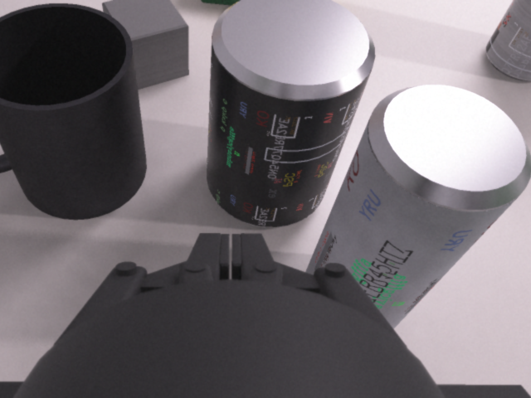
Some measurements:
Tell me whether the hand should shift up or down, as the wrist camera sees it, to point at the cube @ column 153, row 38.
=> Up.
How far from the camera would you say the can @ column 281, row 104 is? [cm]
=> 20.8 centimeters.
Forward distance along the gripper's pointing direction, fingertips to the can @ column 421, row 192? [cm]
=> 1.6 centimeters.
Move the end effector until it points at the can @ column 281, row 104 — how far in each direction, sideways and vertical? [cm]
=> Right 2.1 centimeters, then up 3.4 centimeters.
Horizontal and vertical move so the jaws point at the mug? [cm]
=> Left 8.2 centimeters, then up 1.5 centimeters.
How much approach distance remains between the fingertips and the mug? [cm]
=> 10.2 centimeters.
